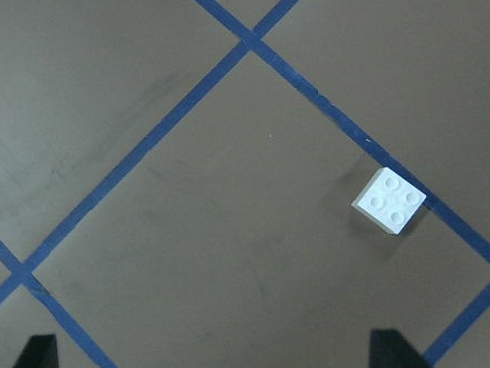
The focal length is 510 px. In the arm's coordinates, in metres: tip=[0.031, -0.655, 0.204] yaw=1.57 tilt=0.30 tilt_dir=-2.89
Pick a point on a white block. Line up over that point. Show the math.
White block: pixel (389, 199)
Spot straight below the gripper: (214, 293)
Gap right in the image: about 0.116 m
Gap up in the image: about 0.060 m
Image right, in the arm's axes = (cos(yaw), sin(yaw)) = (cos(1.57), sin(1.57)) = (0.001, 1.000)
Image up, in the arm's axes = (-sin(yaw), cos(yaw)) = (-1.000, 0.001)
Move = gap right * image right + gap up * image up = 0.116 * (0.001, 1.000) + 0.060 * (-1.000, 0.001) = (-0.060, 0.116) m
New position = tip + move = (0.031, -0.655) + (-0.060, 0.116) = (-0.029, -0.539) m
Distance to move = sqrt((-0.060)^2 + 0.116^2) = 0.131 m
Lined up to begin with (within 0.02 m)? 0.131 >= 0.02, so no
